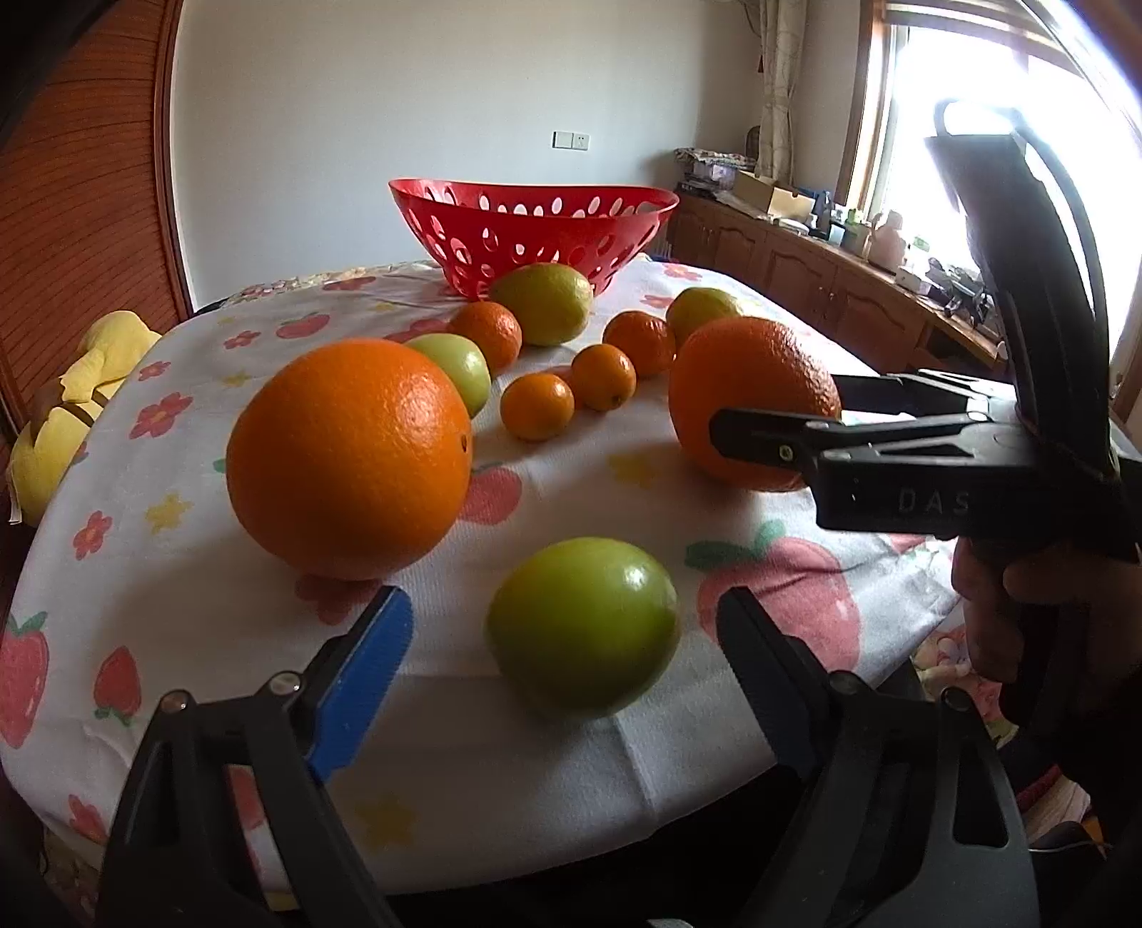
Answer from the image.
After mirroring the image left-to-right, which would appear higher, the green fruit @ x=580, y=629 or the green apple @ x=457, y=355? Answer: The green apple
After turning the picture upside down, would the green fruit @ x=580, y=629 end up nearer the top edge than the green apple? Answer: Yes
Suppose the lens is sharp at the distance of the green apple. Is the green fruit @ x=580, y=629 blurry from being behind the focus or in front of the focus? Answer: In front of the focus
